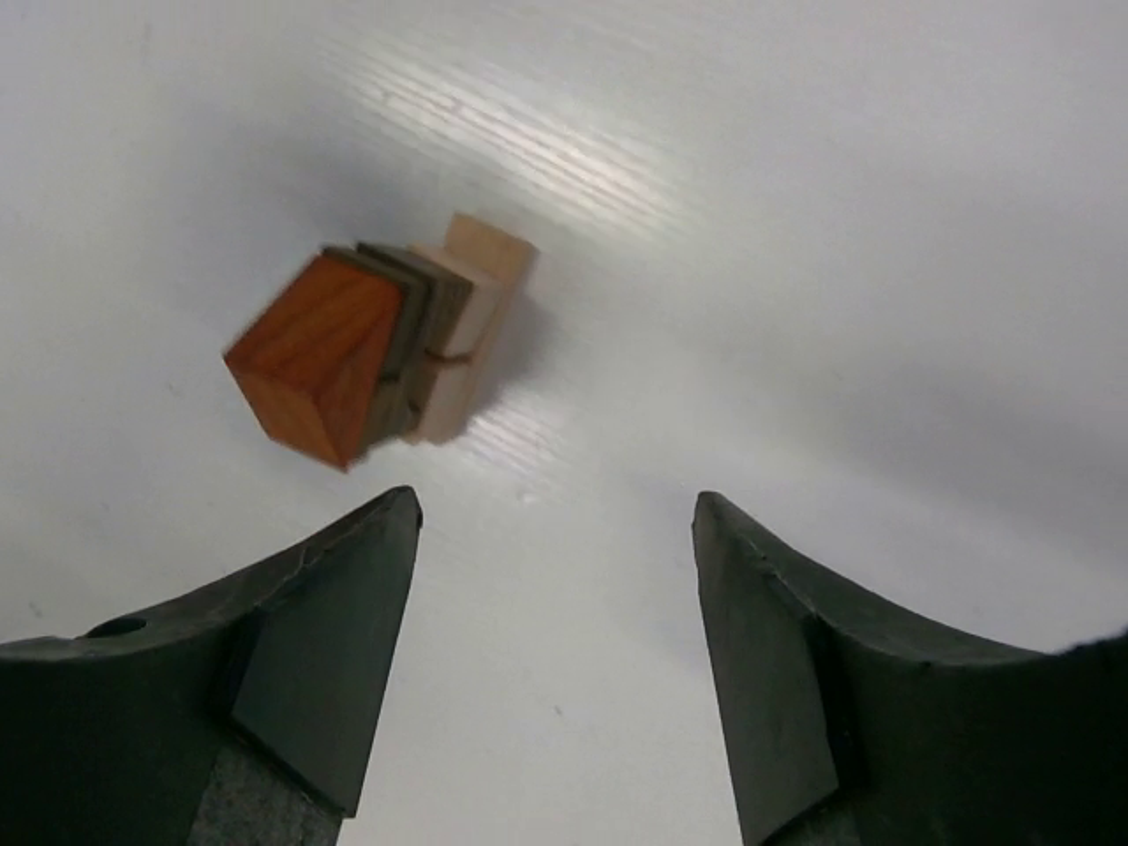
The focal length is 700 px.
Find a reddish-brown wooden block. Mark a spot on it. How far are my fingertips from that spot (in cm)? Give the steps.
Where the fingertips would meet: pixel (553, 505), depth ≈ 14.9 cm
Reddish-brown wooden block: pixel (307, 362), depth ≈ 17.6 cm
Ahead = object depth − fingertip depth = 17.6 − 14.9 = 2.7 cm
Right of the fingertips ≈ -6.4 cm
Down from the fingertips ≈ -3.3 cm
Straight-line distance = √(ahead² + right² + down²) = √(2.7² + (-6.4)² + (-3.3)²) = 7.7 cm
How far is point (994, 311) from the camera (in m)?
0.24
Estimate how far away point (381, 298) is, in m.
0.19
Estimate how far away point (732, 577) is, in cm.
11.0
